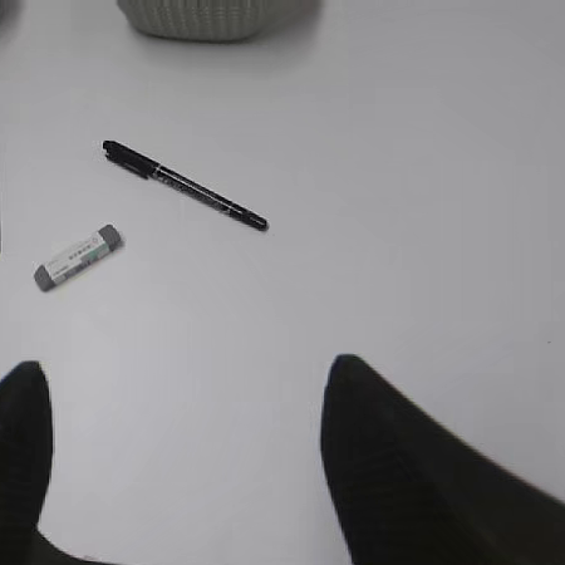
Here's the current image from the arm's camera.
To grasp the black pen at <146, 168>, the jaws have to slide left.
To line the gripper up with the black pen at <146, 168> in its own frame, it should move 2.5 cm to the left and 4.0 cm down.
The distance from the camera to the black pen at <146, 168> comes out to 44.9 cm.
